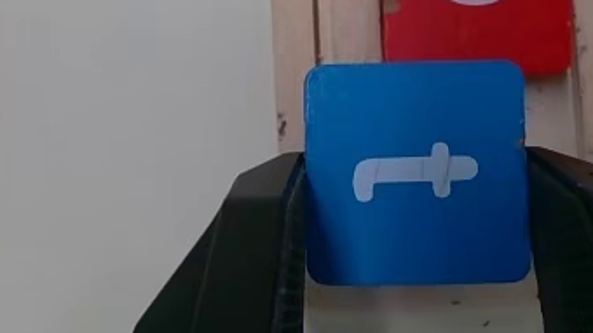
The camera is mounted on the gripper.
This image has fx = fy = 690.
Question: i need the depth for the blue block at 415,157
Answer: 9.4 centimeters.

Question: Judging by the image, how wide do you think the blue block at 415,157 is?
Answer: 3.0 centimeters.

